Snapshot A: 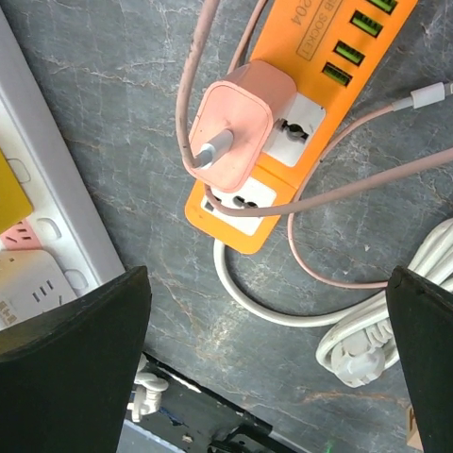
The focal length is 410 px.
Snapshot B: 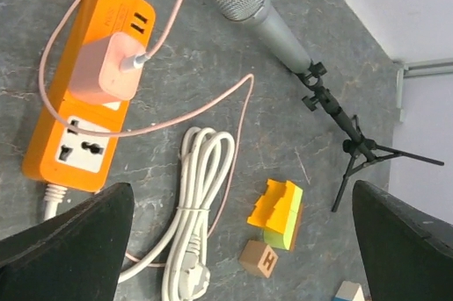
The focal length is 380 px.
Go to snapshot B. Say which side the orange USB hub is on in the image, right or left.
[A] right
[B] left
B
